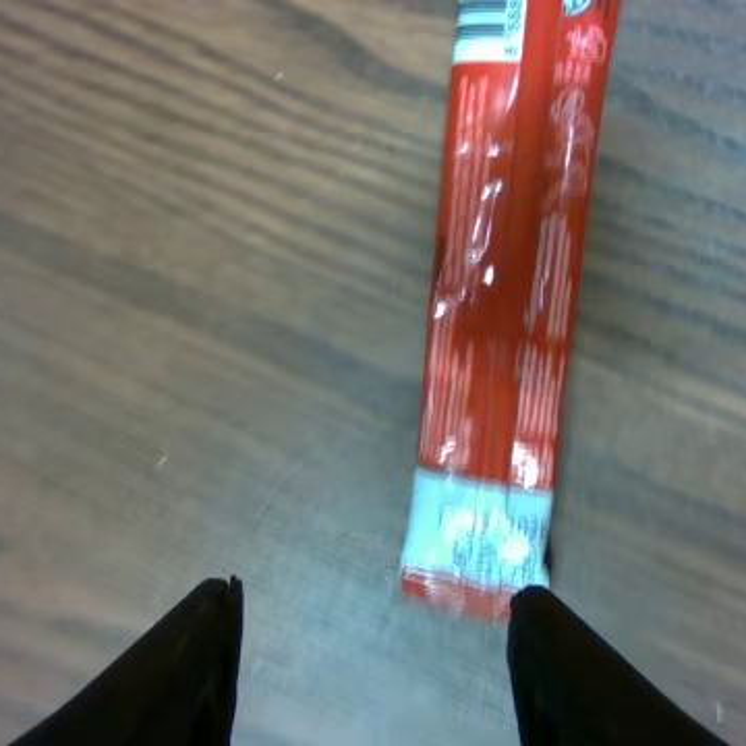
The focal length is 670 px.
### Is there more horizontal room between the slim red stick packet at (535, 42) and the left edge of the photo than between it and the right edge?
Yes.

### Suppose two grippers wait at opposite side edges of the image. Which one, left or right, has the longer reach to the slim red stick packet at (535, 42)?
Left.

